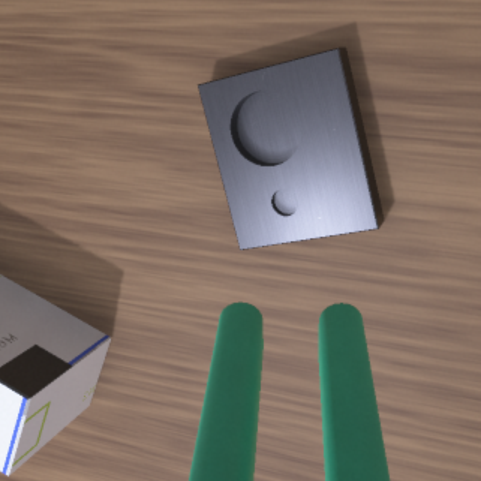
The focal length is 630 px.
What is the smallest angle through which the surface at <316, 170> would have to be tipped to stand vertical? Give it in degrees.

90 degrees.

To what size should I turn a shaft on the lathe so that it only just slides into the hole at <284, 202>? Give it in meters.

0.010 m.

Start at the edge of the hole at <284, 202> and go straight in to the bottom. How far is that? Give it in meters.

0.004 m.

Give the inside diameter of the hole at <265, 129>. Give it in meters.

0.027 m.

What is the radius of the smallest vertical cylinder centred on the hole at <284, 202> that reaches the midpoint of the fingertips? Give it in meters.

0.043 m.

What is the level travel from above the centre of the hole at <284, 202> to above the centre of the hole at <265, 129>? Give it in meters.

0.028 m.

